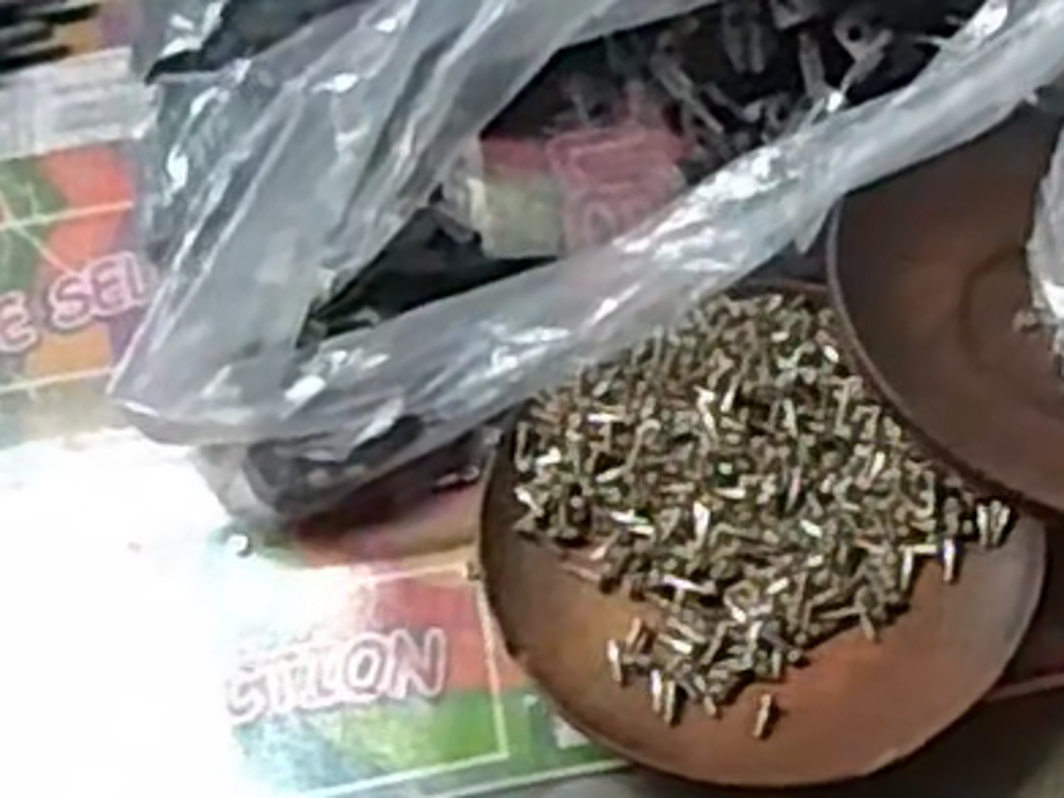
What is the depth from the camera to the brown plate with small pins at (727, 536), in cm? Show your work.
Opposite edges: (574, 379), (923, 750)
Actual size parallel to the image plane ≈ 10.6 cm
Apparent size = √((923 − 574)² + (750 − 379)²) = 509 px
Focal length ≈ 1680 px
Distance from the camera = focal length × actual size / apparent size = 1680 × 10.6 / 509 = 35.0 cm
